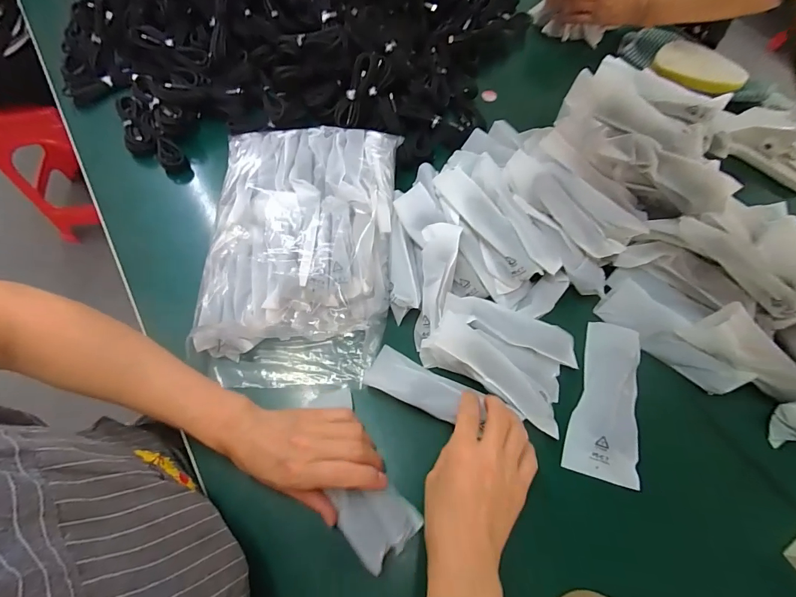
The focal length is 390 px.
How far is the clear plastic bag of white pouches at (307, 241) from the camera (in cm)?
44.8
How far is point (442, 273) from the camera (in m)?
0.403
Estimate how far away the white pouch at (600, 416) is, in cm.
40.7
